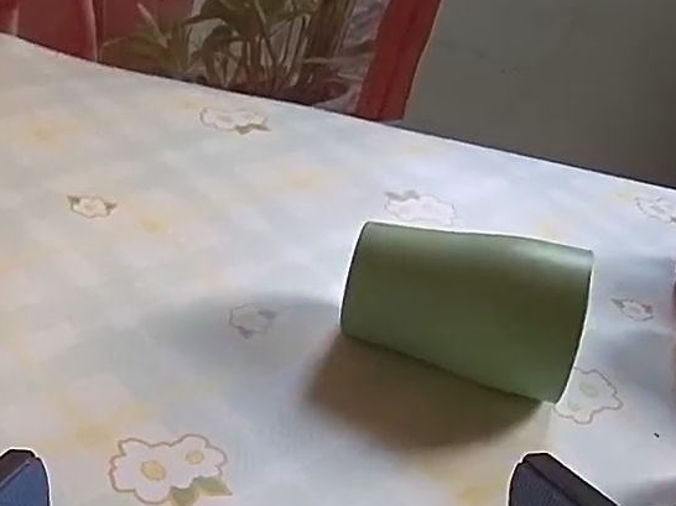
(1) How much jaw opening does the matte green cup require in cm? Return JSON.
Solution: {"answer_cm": 6.0}
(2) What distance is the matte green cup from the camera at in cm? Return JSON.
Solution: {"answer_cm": 37.8}
